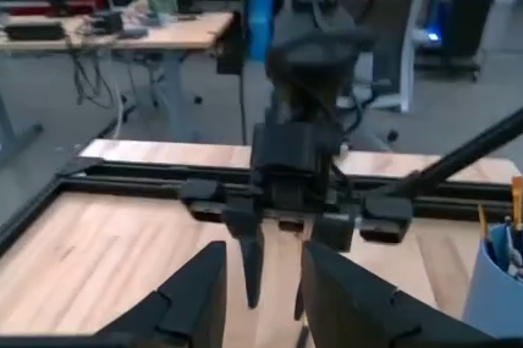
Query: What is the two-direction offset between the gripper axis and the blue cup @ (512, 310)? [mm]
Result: Shift 203 millimeters to the right and 129 millimeters down.
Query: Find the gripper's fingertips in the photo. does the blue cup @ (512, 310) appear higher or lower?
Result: The blue cup @ (512, 310) is lower in the photo.
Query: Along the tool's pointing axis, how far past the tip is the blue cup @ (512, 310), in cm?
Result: The blue cup @ (512, 310) is 15.1 centimeters ahead.
